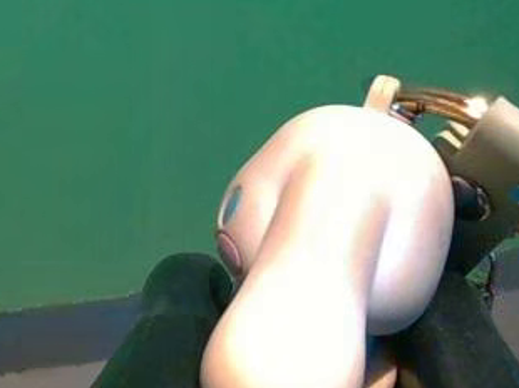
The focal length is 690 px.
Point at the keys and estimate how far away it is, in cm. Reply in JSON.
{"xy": [328, 260], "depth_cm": 6.8}
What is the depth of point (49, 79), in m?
0.26
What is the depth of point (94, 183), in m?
0.29
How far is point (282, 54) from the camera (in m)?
0.29
